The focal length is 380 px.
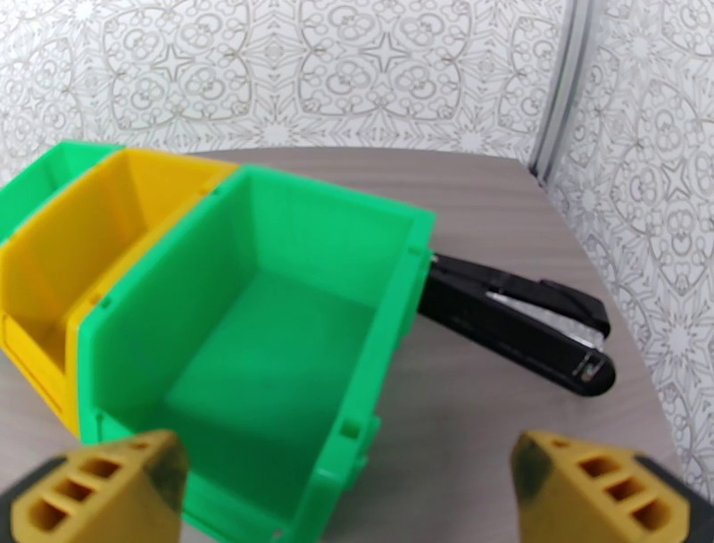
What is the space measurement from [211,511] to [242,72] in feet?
1.339

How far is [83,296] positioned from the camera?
22.6 cm

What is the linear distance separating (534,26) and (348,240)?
1.224ft

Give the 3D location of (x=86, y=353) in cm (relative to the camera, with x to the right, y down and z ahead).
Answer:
(-11.1, 3.2, 12.1)

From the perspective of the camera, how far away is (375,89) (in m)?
0.389

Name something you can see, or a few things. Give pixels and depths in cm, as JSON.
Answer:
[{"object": "black stapler", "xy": [523, 327], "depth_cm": 20.6}, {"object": "yellow bin", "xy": [89, 231], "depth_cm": 22.1}]

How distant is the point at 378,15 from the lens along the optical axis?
1.066 ft

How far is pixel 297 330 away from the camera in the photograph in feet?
0.732

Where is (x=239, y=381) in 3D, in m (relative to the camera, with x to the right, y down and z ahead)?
(-0.063, 0.059, 0.196)

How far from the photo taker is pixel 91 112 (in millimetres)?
352

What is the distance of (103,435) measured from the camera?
0.124 meters

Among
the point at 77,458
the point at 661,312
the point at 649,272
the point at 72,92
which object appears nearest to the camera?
the point at 77,458

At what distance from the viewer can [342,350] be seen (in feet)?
0.710

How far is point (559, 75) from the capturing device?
1.166 ft

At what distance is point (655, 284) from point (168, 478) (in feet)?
1.314

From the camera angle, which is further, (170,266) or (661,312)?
(661,312)

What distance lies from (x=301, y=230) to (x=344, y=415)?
13.3cm

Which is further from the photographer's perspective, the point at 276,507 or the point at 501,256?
the point at 501,256
